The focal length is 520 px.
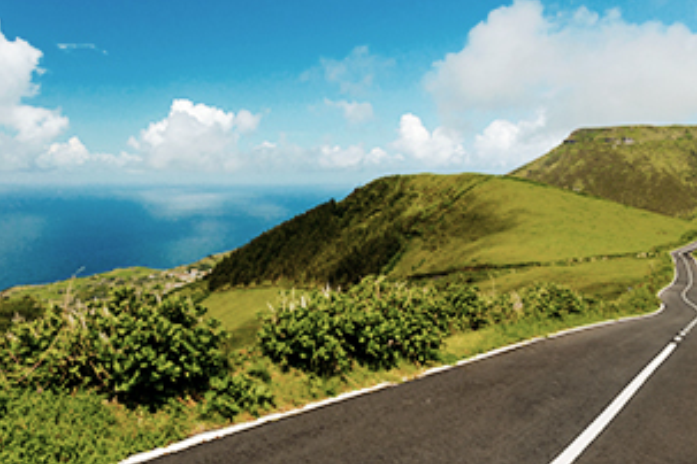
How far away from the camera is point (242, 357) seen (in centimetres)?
995

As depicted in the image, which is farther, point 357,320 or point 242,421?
point 357,320

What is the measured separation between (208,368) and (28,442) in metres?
3.05

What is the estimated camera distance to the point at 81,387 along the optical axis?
7.89m

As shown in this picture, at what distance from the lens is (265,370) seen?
946 cm

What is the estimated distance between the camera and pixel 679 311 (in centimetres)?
3597

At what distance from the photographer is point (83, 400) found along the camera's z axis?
7387 millimetres

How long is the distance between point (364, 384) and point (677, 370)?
898cm

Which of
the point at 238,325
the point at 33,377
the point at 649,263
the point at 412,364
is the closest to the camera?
the point at 33,377

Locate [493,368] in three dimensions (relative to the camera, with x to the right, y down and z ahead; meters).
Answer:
(2.97, 2.96, 12.65)

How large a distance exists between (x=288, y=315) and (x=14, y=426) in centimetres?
531

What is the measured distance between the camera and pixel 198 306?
9352 millimetres

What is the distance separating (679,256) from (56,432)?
85.9 m

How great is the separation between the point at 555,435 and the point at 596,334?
12.4m

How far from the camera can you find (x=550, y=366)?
1364 cm

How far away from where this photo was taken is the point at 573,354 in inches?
610

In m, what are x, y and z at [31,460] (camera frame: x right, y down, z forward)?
(-3.69, 2.64, 5.76)

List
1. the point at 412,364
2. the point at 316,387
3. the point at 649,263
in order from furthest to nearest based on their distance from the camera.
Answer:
the point at 649,263 → the point at 412,364 → the point at 316,387

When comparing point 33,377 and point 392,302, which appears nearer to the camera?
point 33,377

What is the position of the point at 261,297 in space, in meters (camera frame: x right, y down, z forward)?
(-14.02, 9.89, 78.19)

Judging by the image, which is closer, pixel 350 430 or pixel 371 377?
pixel 350 430

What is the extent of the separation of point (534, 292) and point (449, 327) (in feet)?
39.2

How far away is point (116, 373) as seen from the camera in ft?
25.2
